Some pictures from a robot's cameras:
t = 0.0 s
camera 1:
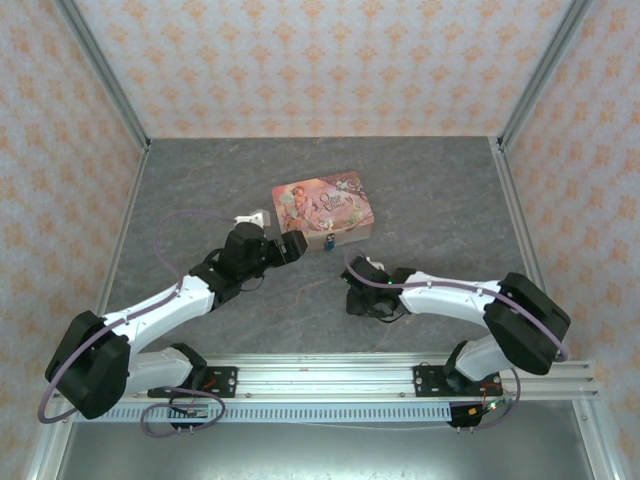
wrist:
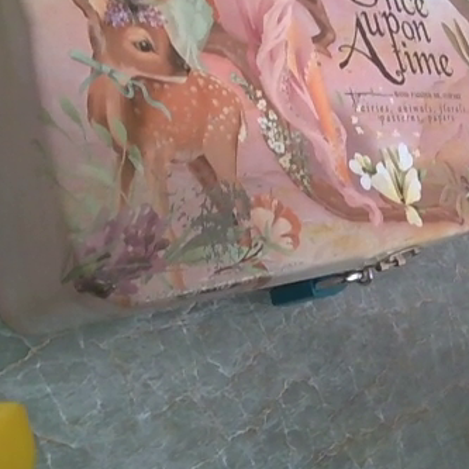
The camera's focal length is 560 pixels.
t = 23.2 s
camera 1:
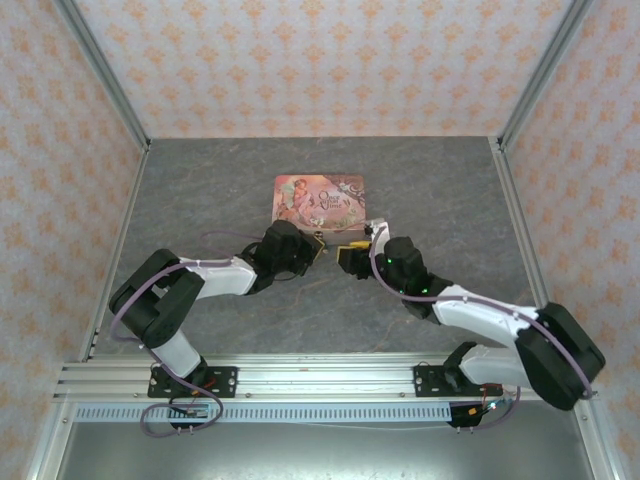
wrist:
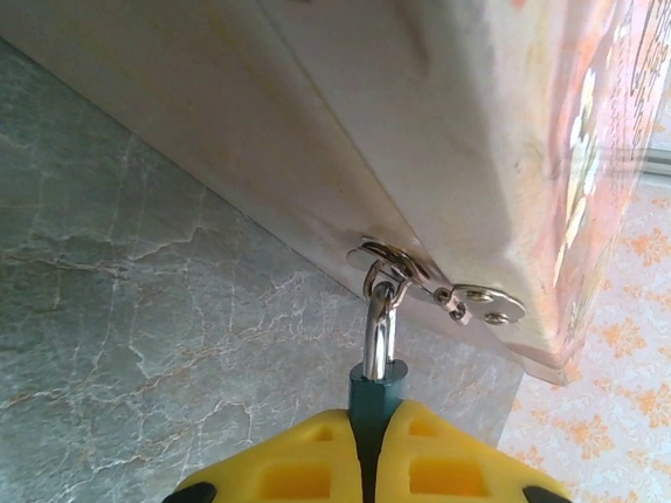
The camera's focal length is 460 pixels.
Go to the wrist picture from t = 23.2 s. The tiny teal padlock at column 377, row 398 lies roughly 1.4 cm from the fingertips.
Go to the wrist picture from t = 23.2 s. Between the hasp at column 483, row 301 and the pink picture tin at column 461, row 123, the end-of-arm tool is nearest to the hasp.
